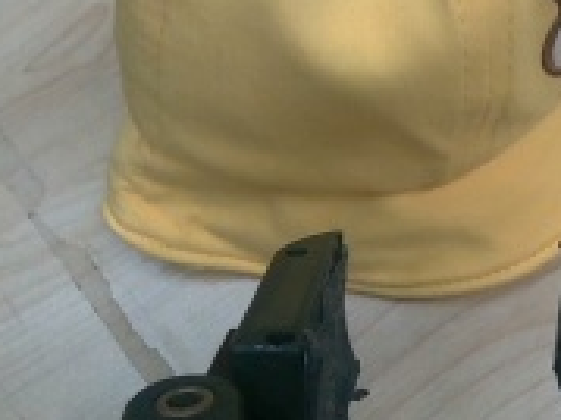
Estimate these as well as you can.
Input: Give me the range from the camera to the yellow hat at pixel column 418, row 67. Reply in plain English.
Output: The z-distance from the camera to the yellow hat at pixel column 418, row 67 is 6 inches.
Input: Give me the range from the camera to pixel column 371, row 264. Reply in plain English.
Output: The z-distance from the camera to pixel column 371, row 264 is 8 inches.
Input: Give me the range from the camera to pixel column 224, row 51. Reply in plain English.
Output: The z-distance from the camera to pixel column 224, row 51 is 6 inches.
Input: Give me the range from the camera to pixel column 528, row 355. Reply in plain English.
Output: The z-distance from the camera to pixel column 528, row 355 is 8 inches.
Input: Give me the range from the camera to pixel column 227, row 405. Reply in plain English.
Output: The z-distance from the camera to pixel column 227, row 405 is 3 inches.
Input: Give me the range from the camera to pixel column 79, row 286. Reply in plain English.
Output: The z-distance from the camera to pixel column 79, row 286 is 9 inches.
